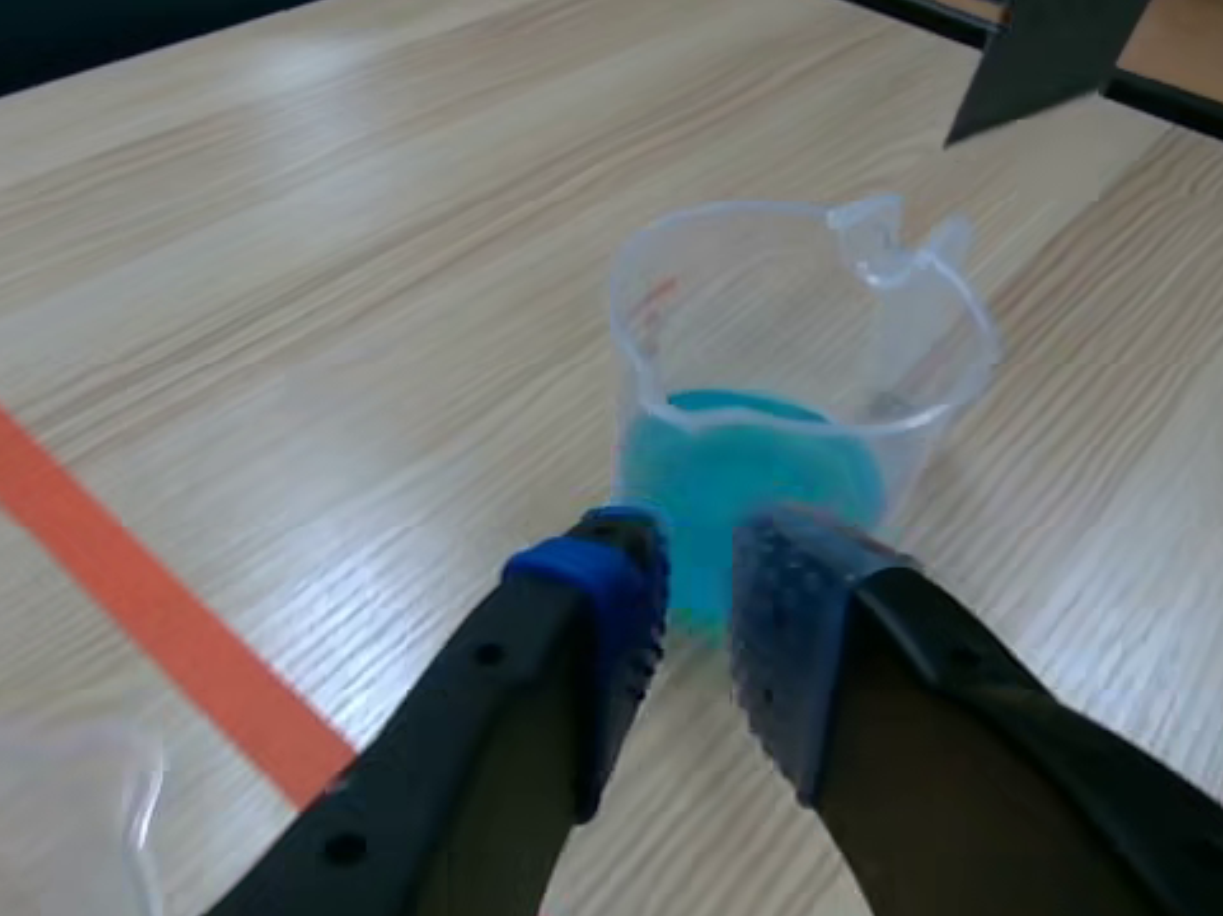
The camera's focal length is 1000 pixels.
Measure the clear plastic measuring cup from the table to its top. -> approx. 8.5cm
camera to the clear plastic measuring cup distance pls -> approx. 30.3cm
